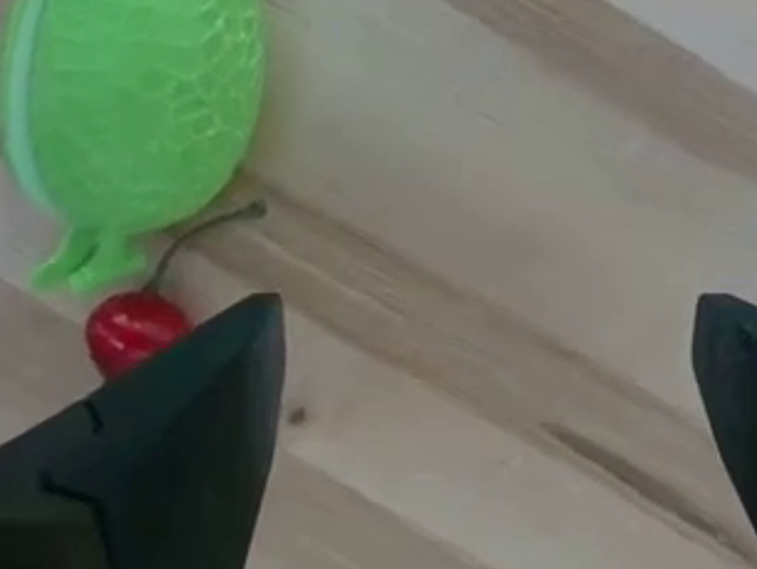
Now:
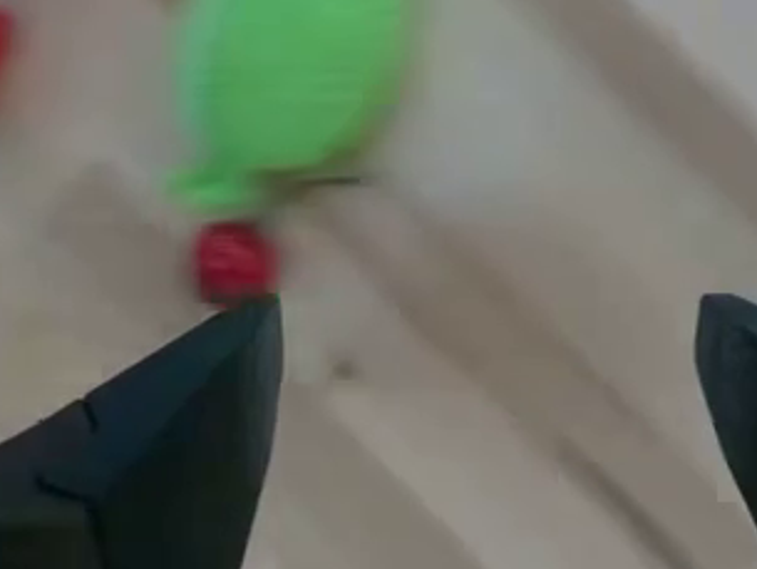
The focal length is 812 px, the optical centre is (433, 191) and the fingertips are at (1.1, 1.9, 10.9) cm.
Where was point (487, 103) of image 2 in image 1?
[379, 89]
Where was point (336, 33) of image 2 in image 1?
[185, 62]
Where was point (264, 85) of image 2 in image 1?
[122, 137]
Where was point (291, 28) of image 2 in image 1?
[130, 69]
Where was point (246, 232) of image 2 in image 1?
[144, 299]
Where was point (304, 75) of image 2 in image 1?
[160, 120]
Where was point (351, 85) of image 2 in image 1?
[225, 117]
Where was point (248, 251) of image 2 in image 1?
[153, 322]
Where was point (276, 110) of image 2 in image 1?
[139, 167]
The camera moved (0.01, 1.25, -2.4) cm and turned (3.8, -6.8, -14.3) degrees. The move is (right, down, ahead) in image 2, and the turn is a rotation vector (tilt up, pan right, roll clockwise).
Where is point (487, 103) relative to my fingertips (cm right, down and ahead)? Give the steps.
In image 1: (379, 89)
Lens distortion: small
Corrected for the turn = (379, 89) rotated by (-3.8, 6.8, 14.3) degrees = (495, 145)
Shift in y = 145 - 103 = 42 px
Pixels from centre = 145 - 191 = -46 px
Depth = (focal length * move down - pixels from centre * move ahead) / shift = (812 * 1.25 - (-46) * (-2.4)) / 42 = (1015 - 110.4) / 42 = 904.6 / 42 = 21.5 cm
Right of the camera = (x - centre x) * depth / focal length = (487 - 433) * 21.5 / 812 = 1.4 cm
Down from the camera = (y - centre y) * depth / focal length = (103 - 191) * 21.5 / 812 = -2.3 cm
Offset = (right, down, depth) - fingertips = (1.4, -2.3, 21.5) - (1.1, 1.9, 10.9) = (0.3, -4.2, 10.6) cm
Would closing now pinch that exact spot? no
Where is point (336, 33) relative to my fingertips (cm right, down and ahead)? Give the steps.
In image 1: (185, 62)
Lens distortion: small
Corrected for the turn = (185, 62) rotated by (-3.8, 6.8, 14.3) degrees = (319, 76)
Shift in y = 76 - 33 = 43 px
Pixels from centre = 76 - 191 = -115 px
Depth = (focal length * move down - pixels from centre * move ahead) / shift = (812 * 1.25 - (-115) * (-2.4)) / 43 = (1015 - 276) / 43 = 739 / 43 = 17.2 cm
Right of the camera = (x - centre x) * depth / focal length = (336 - 433) * 17.2 / 812 = -2.1 cm
Down from the camera = (y - centre y) * depth / focal length = (33 - 191) * 17.2 / 812 = -3.3 cm
Offset = (right, down, depth) - fingertips = (-2.1, -3.3, 17.2) - (1.1, 1.9, 10.9) = (-3.2, -5.2, 6.3) cm
Would closing now pinch that exact spot? no
